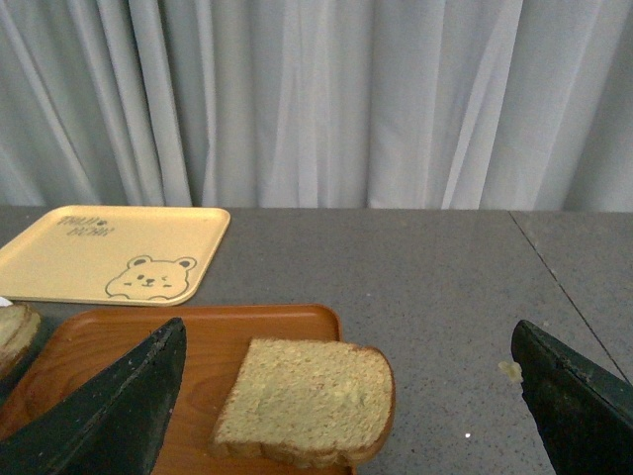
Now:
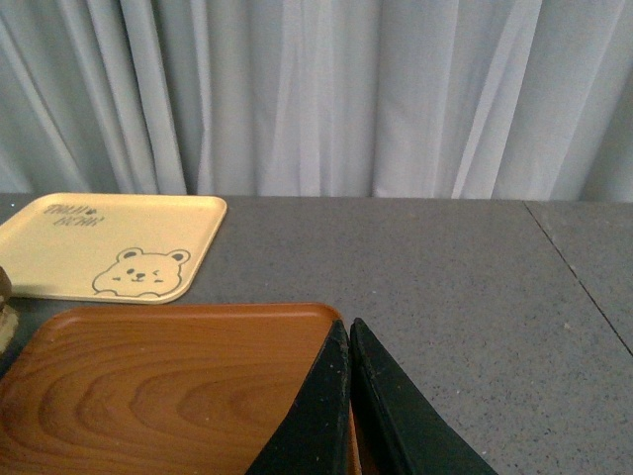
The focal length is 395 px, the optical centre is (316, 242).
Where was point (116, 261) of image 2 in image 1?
[127, 268]
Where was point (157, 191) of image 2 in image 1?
[164, 203]
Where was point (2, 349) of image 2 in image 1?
[25, 347]
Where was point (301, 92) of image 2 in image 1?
[299, 111]
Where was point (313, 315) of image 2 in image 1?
[311, 315]
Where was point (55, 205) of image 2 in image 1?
[68, 217]
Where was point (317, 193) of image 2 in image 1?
[315, 204]
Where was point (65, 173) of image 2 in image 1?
[77, 186]
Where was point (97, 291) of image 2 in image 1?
[110, 295]
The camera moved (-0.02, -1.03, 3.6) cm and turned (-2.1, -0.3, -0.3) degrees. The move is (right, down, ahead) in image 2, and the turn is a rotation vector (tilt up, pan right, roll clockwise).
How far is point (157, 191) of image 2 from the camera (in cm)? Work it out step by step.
Match in image 1: (164, 203)
Lens distortion: small
With the camera's turn undone = (164, 203) rotated by (2.1, 0.3, 0.3) degrees = (166, 188)
Shift in x = 166 - 157 = 9 px, too small to triangulate
Depth ≈ 64.8 cm
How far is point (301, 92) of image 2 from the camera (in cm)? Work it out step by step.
Match in image 1: (299, 111)
Lens distortion: small
With the camera's turn undone = (299, 111) rotated by (2.1, 0.3, 0.3) degrees = (302, 95)
Shift in y = 95 - 92 = 3 px, too small to triangulate
Depth ≈ 52.3 cm
